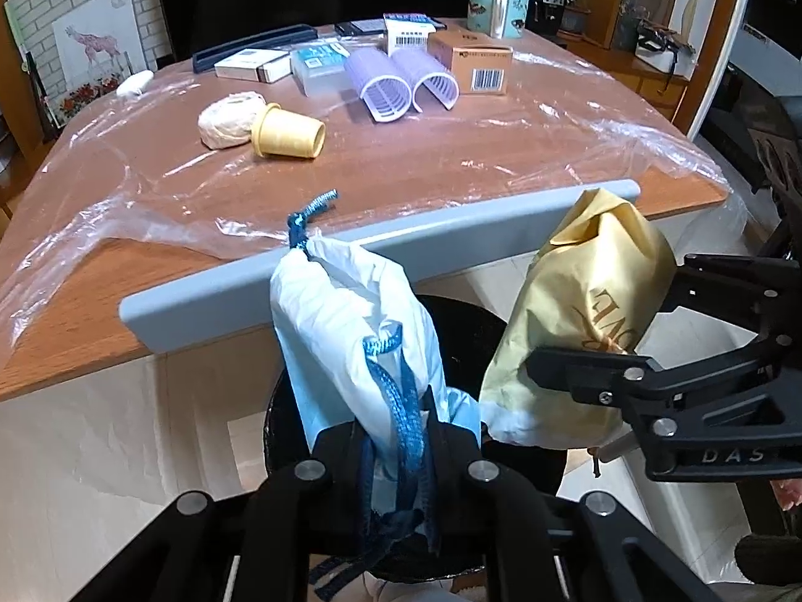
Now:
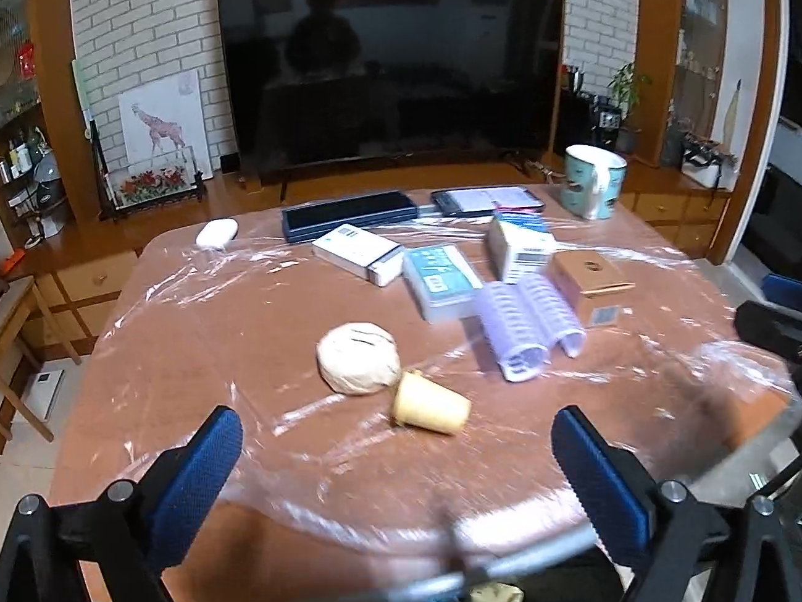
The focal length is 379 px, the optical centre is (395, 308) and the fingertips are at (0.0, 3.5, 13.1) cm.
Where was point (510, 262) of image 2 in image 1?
[392, 47]
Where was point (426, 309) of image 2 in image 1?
[306, 86]
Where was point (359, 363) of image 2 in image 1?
[229, 116]
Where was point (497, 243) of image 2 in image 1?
[384, 40]
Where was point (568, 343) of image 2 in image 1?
[438, 91]
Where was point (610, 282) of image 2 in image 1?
[485, 45]
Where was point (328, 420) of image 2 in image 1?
[201, 169]
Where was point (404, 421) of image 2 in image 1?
[263, 150]
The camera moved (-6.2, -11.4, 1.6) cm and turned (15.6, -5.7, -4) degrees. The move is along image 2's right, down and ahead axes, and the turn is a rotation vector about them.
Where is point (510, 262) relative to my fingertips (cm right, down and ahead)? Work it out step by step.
Same point in image 1: (392, 47)
Lens distortion: too large to triangulate
Estimated depth ≈ 32.5 cm
Right of the camera ≈ 10.3 cm
Down from the camera ≈ -4.0 cm
Offset = (right, down, depth) - fingertips = (10.3, -4.0, 32.5) - (0.0, 3.5, 13.1) = (10.3, -7.5, 19.4) cm
If I closed now, would that point be between the fingertips? no
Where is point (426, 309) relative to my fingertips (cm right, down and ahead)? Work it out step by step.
Same point in image 1: (306, 86)
Lens distortion: too large to triangulate
Estimated depth ≈ 30.9 cm
Right of the camera = (x - centre x) × depth / focal length = (426 - 395) × 30.9 / 379 = 2.5 cm
Down from the camera = (y - centre y) × depth / focal length = (309 - 308) × 30.9 / 379 = 0.1 cm
Offset = (right, down, depth) - fingertips = (2.5, 0.1, 30.9) - (0.0, 3.5, 13.1) = (2.5, -3.4, 17.8) cm
If I closed now, would that point be between the fingertips? no
